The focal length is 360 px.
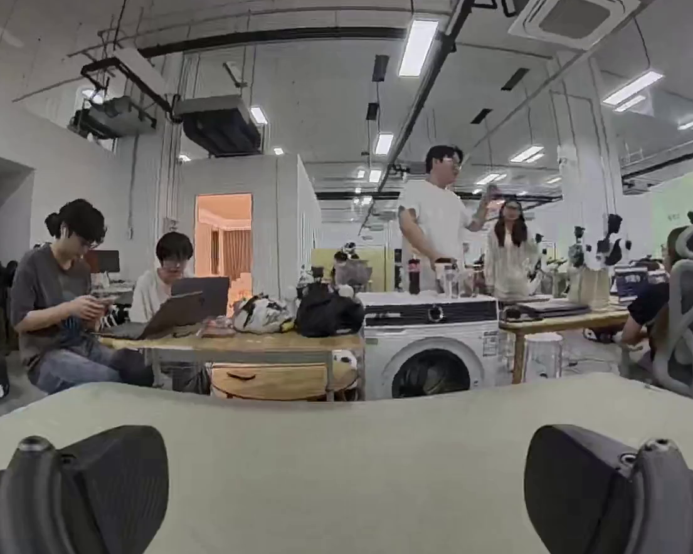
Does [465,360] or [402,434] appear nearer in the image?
[402,434]

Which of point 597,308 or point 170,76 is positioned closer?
point 597,308

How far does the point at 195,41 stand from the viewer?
3361mm

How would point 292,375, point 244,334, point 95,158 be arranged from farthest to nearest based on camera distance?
point 95,158 → point 292,375 → point 244,334

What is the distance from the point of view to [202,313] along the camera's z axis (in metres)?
1.461

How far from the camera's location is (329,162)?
28.506 feet

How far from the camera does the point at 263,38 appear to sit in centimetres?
342.3

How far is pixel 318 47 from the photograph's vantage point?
5.865m

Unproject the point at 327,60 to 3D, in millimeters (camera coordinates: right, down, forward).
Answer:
(-381, -4341, 6301)

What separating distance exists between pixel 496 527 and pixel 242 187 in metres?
6.492

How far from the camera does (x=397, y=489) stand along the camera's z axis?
606 mm

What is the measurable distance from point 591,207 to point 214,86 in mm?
7815

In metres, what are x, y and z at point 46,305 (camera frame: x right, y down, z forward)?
(-1.314, 0.144, 1.209)

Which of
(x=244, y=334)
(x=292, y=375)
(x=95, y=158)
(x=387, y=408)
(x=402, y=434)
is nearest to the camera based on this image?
(x=402, y=434)

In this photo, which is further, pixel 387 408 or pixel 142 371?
pixel 142 371

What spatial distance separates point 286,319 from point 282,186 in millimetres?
5305

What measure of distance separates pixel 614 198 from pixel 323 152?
22.067 feet

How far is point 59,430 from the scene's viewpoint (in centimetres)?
67.4

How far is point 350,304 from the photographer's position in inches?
56.12

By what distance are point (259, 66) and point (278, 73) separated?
45.8cm

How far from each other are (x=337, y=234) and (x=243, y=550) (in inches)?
337.59

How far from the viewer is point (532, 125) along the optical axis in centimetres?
694.0

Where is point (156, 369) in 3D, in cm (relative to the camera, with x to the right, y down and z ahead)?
(-84.4, 42.1, 142.2)
